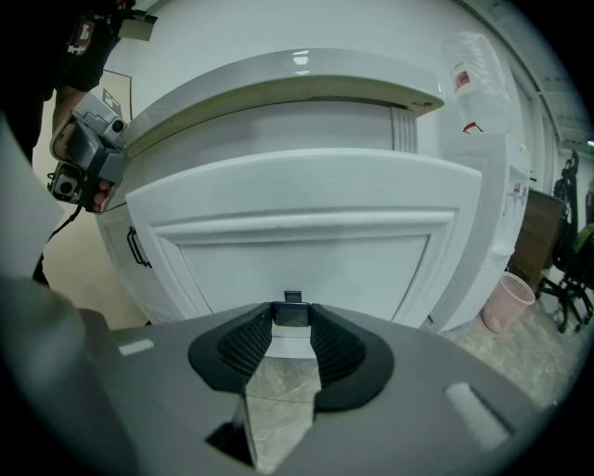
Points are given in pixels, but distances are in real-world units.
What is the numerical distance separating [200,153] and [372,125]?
273 millimetres

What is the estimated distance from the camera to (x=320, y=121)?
16.5cm

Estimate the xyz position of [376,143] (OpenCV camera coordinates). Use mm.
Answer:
(123, -136, 169)

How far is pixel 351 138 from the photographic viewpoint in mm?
171

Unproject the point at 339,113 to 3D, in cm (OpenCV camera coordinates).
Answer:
(6.5, -17.3, 15.8)

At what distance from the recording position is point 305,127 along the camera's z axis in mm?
170

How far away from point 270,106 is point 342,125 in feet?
0.347

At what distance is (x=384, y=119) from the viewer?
152 millimetres

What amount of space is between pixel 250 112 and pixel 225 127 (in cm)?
4.4

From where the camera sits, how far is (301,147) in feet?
0.597

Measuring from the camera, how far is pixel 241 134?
0.582 ft

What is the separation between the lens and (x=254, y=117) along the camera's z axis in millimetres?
166

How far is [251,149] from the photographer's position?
0.610 feet

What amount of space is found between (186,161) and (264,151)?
14.7 cm

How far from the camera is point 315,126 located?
0.554ft

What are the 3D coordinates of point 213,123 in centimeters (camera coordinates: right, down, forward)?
(-12.5, -17.6, 16.8)
